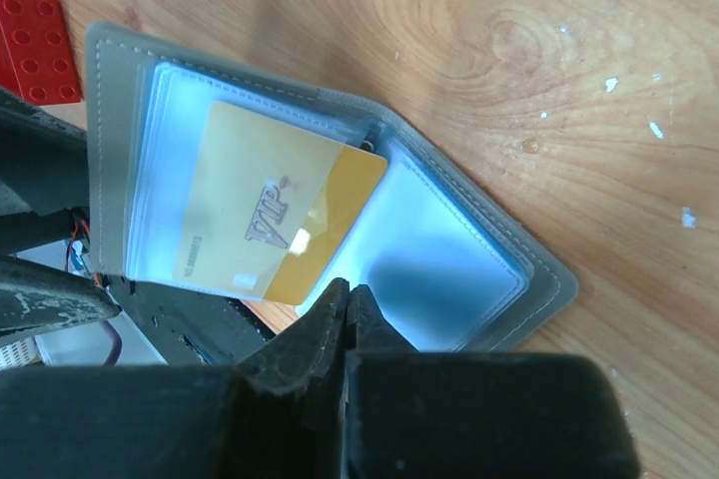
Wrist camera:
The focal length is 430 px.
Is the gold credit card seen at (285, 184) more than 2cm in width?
Yes
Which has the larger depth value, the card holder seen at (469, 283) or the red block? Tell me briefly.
The red block is the more distant one.
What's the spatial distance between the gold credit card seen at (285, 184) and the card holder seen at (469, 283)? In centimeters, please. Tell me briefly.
Looks like 6.3cm.
